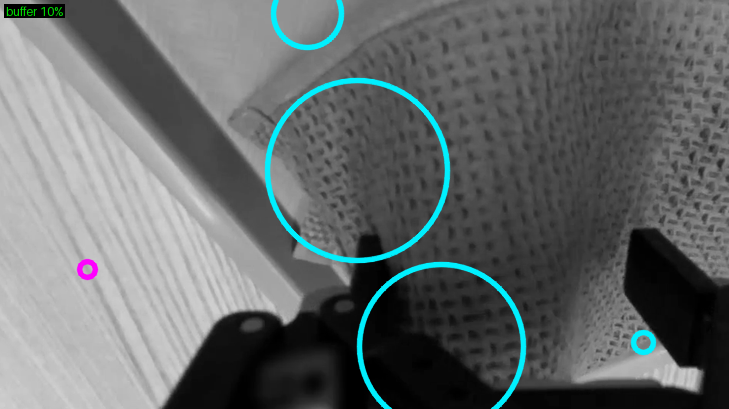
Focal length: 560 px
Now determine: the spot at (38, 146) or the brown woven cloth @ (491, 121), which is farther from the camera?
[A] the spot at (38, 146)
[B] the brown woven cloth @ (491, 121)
[A]
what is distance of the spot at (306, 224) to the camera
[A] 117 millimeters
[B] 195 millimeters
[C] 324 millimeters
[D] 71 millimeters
[B]
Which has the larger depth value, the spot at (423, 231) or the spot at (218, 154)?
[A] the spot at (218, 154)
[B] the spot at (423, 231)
[A]
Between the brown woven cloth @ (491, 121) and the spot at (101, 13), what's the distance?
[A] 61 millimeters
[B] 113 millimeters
[B]
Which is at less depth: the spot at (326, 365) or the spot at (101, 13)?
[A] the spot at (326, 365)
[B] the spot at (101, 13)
[A]
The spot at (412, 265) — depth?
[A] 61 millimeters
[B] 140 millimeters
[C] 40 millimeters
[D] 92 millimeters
[B]
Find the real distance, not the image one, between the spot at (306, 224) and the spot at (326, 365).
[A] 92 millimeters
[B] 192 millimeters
[A]
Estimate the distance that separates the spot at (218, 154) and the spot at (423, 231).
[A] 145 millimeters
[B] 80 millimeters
[B]
